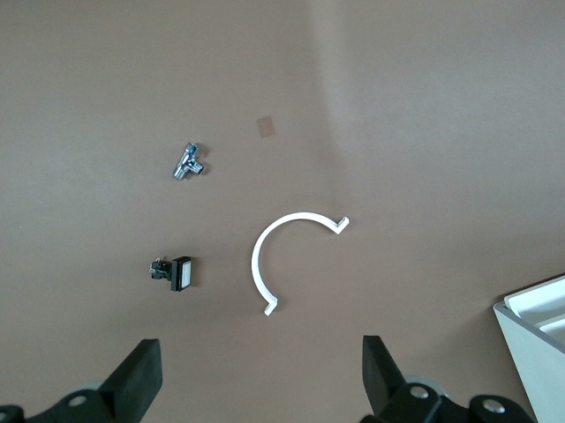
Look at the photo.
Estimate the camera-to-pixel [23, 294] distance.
~23 inches
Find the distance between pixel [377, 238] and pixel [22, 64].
~25 inches
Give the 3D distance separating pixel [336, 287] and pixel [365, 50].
~15 inches
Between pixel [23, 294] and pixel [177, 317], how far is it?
~11 inches
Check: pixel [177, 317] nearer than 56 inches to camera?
Yes
